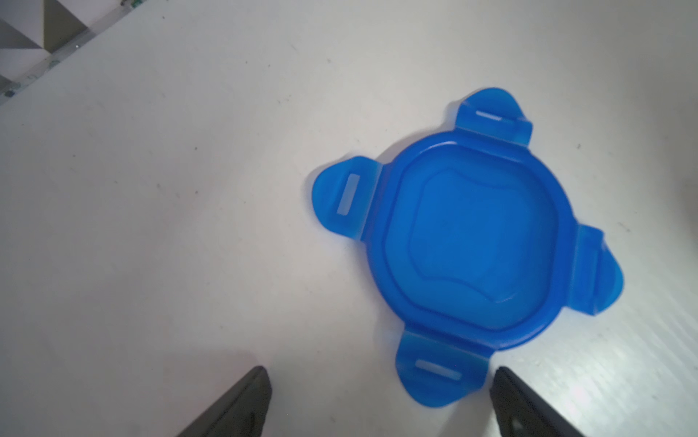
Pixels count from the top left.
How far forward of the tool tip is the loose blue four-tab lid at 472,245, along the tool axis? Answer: Still 2.6 cm.
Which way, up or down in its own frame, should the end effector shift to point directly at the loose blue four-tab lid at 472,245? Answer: For pointing at the loose blue four-tab lid at 472,245, the required vertical shift in the gripper frame is up.
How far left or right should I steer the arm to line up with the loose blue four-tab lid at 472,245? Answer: For the loose blue four-tab lid at 472,245: 4.2 cm right.
